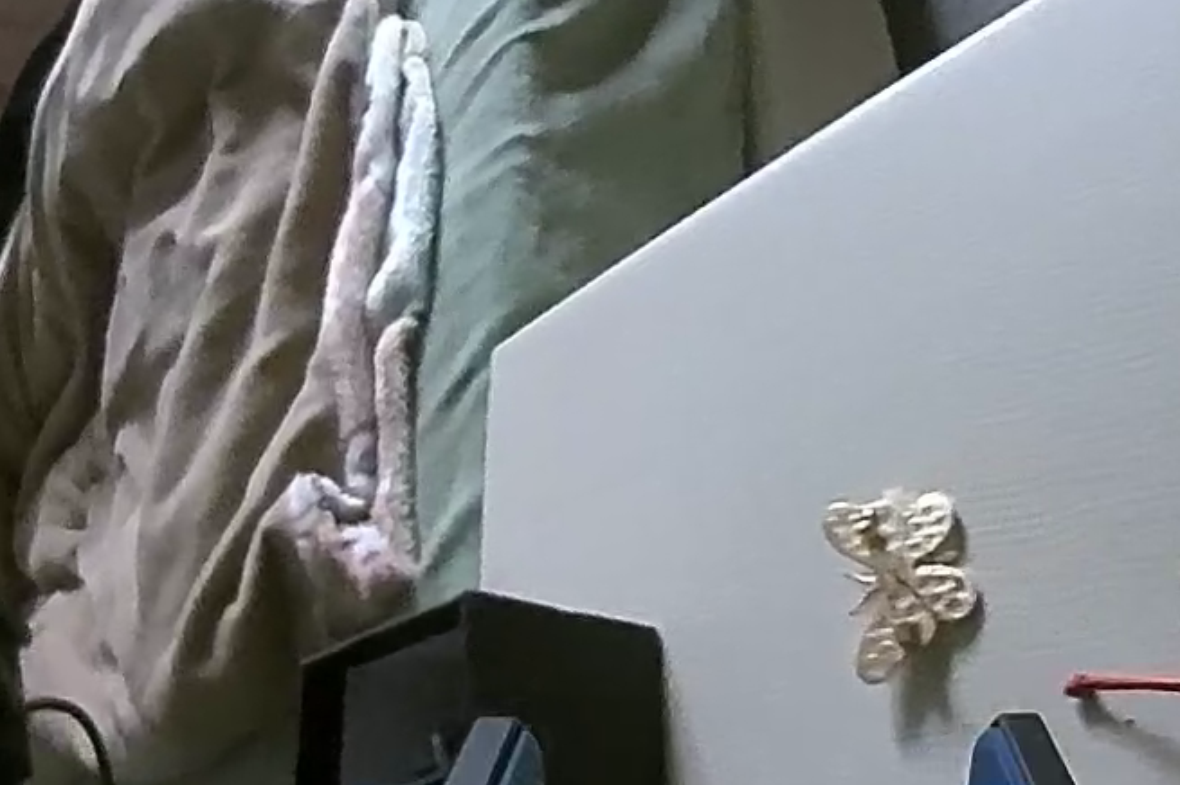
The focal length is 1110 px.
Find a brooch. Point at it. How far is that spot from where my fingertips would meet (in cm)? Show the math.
Where the fingertips would meet: pixel (755, 770), depth ~ 12.9 cm
Brooch: pixel (905, 578), depth ~ 23.0 cm
Ahead = object depth - fingertip depth = 23.0 - 12.9 = 10.1 cm
Right of the fingertips ~ 3.2 cm
Down from the fingertips ~ -1.3 cm
Distance = sqrt(ahead**2 + right**2 + down**2) = sqrt(10.1**2 + 3.2**2 + (-1.3)**2) = 10.7 cm
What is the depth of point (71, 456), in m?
0.75
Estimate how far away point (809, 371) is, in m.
0.27
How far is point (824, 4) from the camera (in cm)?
73.1
